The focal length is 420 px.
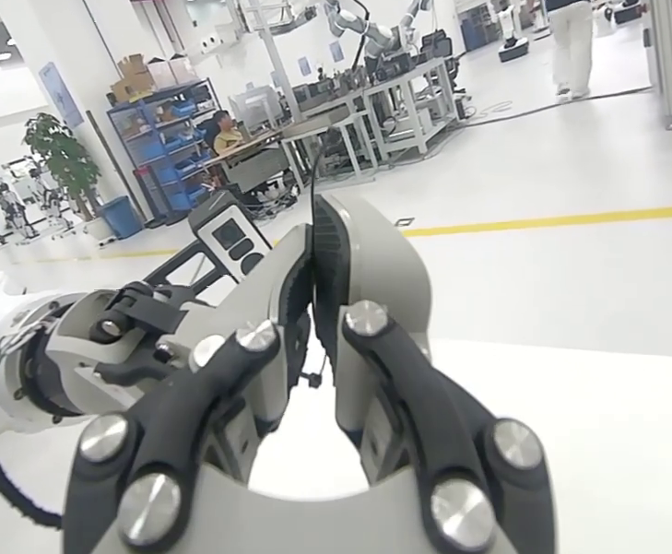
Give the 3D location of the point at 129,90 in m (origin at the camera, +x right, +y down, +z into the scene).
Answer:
(-2.550, -2.303, 4.592)

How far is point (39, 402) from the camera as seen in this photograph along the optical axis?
0.232m

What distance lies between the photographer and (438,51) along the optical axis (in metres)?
3.955

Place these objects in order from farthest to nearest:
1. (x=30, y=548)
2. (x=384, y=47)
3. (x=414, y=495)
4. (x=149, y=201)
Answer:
(x=149, y=201) > (x=384, y=47) > (x=30, y=548) > (x=414, y=495)

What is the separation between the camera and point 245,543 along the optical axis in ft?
0.195

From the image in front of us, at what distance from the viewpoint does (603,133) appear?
2947 mm

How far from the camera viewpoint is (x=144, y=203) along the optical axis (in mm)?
5187

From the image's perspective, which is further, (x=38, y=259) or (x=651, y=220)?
(x=38, y=259)

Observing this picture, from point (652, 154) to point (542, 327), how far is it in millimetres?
1609

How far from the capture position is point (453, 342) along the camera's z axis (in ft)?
1.957

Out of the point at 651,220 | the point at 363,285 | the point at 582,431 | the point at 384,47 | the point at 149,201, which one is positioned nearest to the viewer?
the point at 363,285

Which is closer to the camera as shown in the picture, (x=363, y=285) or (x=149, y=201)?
(x=363, y=285)

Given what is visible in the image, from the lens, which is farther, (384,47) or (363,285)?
(384,47)

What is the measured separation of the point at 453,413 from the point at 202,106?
18.392 ft

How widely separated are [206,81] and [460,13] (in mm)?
3867

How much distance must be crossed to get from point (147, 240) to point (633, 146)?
466.3 centimetres

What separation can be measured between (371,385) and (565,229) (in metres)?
2.332

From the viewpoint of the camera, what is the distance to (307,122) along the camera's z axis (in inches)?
152.94

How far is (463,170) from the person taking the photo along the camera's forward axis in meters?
3.281

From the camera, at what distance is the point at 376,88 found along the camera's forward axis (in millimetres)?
3572

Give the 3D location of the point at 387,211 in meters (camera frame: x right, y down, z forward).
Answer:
(0.377, -0.524, 3.113)

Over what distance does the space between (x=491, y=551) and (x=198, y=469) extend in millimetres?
43

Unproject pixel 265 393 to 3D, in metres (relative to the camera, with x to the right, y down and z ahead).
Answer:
(-0.015, 0.023, 0.088)
